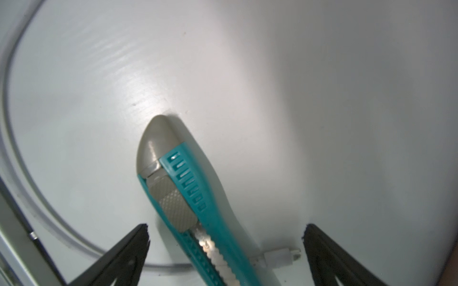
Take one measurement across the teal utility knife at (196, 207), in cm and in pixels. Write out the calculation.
Actual size ≈ 3.3 cm
Opposite edges: (165, 224), (213, 198)
Size in pixels = √((213 - 165)² + (224 - 198)²) = 55 px
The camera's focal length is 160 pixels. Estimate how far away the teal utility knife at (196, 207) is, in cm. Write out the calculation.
Distance from the camera = focal length · actual size / size in pixels = 160 · 3.3 / 55 = 9.6 cm
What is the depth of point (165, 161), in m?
0.089
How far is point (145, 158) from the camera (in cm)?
9.0
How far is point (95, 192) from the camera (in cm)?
10.6
